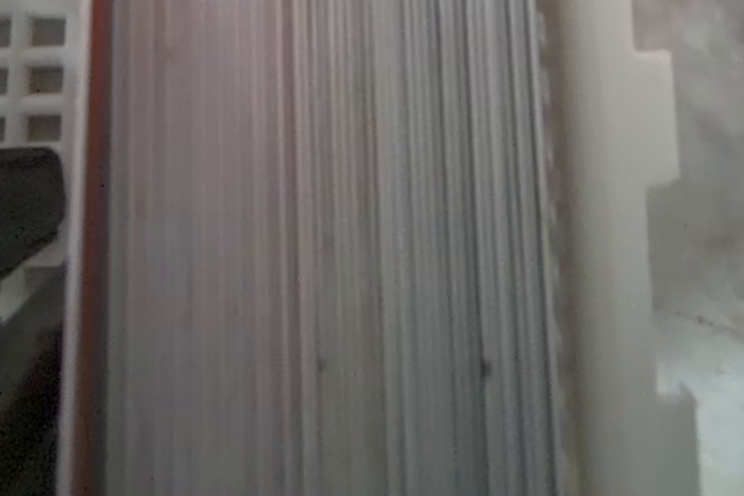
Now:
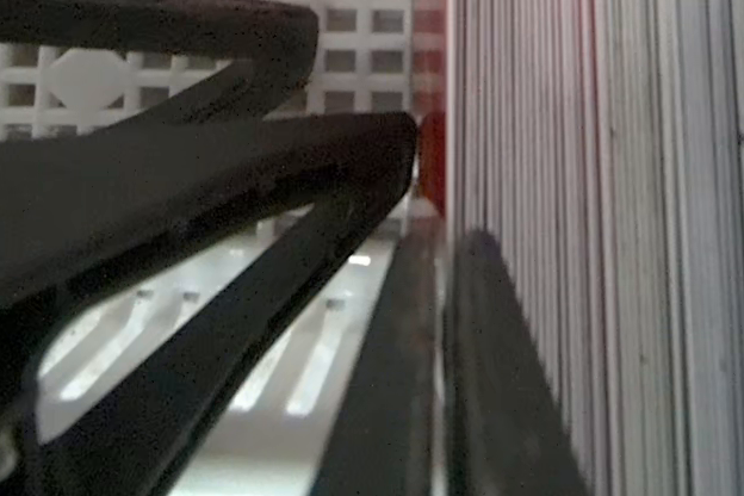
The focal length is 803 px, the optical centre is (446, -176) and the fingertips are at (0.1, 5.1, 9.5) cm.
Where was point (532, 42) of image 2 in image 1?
[214, 242]
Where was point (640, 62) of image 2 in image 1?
[356, 267]
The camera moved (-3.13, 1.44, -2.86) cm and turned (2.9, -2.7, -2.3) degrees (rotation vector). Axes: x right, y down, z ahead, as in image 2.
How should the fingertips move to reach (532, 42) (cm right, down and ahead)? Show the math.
In image 1: (214, 242)
Lens distortion: small
Corrected for the turn = (214, 242) rotated by (-2.9, 2.7, 2.3) degrees = (231, 280)
Parallax in x = 231 - 532 = -301 px
Pixels from centre = 231 - 446 = -215 px
Depth = (focal length * move right - pixels from centre * move ahead) / parallax = (803 * (-3.13) - (-215) * (-2.86)) / (-301) = (-2513.39 - 614.9) / (-301) = -3128.29 / (-301) = 10.4 cm
Right of the camera: about 1.1 cm
Down from the camera: about 2.6 cm
Offset = (right, down, depth) - fingertips = (1.1, 2.6, 10.4) - (0.1, 5.1, 9.5) = (1.0, -2.5, 0.9) cm
Between the fingers? no
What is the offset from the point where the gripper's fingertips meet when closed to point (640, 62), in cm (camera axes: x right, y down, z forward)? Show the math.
In image 1: (356, 267)
Lens distortion: small
Corrected for the turn = (356, 267) rotated by (-2.9, 2.7, 2.3) degrees = (373, 316)
Parallax in x = 373 - 640 = -267 px
Pixels from centre = 373 - 446 = -73 px
Depth = (focal length * move right - pixels from centre * move ahead) / parallax = (803 * (-3.13) - (-73) * (-2.86)) / (-267) = (-2513.39 - 208.78) / (-267) = -2722.17 / (-267) = 10.2 cm
Right of the camera: about 2.5 cm
Down from the camera: about 2.8 cm
Offset = (right, down, depth) - fingertips = (2.5, 2.8, 10.2) - (0.1, 5.1, 9.5) = (2.4, -2.3, 0.7) cm
Between the fingers? no
